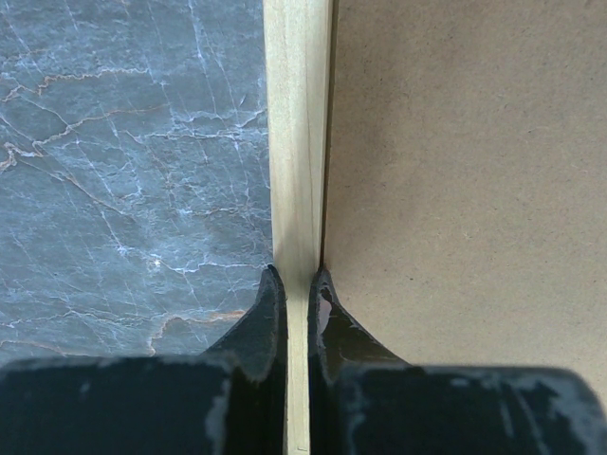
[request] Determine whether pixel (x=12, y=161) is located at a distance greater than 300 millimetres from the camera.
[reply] no
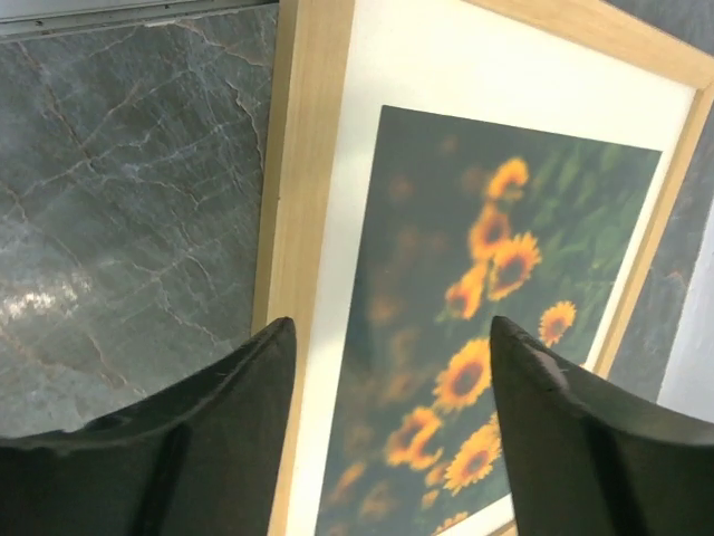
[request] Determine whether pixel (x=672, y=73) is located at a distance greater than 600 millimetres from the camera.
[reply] no
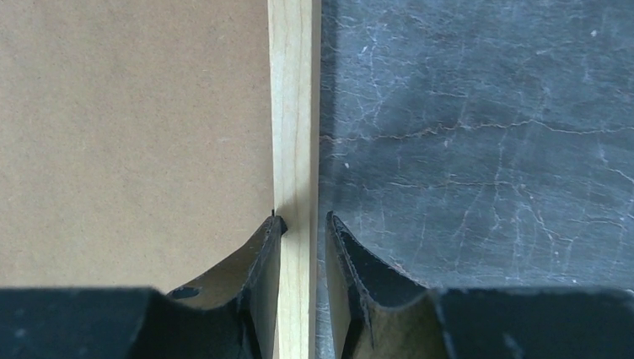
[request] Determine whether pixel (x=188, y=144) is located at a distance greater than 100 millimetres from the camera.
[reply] yes
